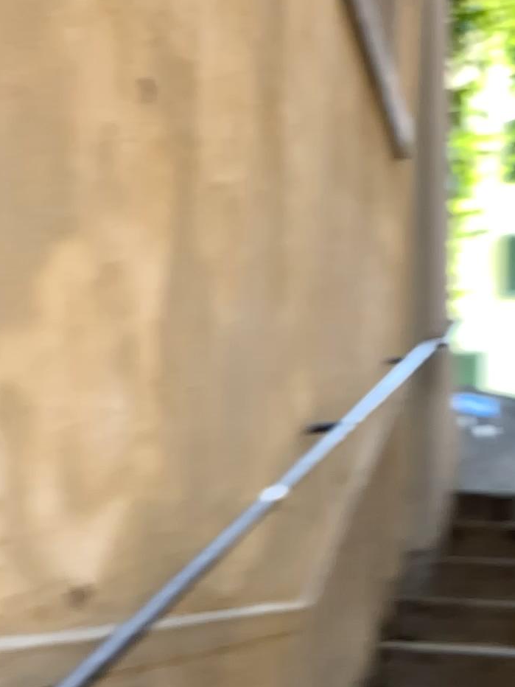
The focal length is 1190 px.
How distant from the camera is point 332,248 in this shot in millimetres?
3578

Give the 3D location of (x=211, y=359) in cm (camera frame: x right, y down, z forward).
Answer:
(-9, 3, 222)

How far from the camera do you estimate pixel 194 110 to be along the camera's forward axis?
2.13m

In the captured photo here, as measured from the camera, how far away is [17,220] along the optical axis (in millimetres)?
1430

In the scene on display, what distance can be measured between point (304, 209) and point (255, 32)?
62cm

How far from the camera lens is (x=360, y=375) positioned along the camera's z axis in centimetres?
407

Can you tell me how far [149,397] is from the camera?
1875 millimetres

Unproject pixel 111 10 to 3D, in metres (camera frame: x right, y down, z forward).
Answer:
(-0.21, -0.47, 1.75)

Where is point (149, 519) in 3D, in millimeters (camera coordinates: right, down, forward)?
(-168, 276, 1855)

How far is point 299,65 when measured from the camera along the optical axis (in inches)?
121

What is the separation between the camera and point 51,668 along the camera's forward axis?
1.41 meters

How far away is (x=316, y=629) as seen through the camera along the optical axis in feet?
10.2

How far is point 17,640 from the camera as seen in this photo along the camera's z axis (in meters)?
1.37
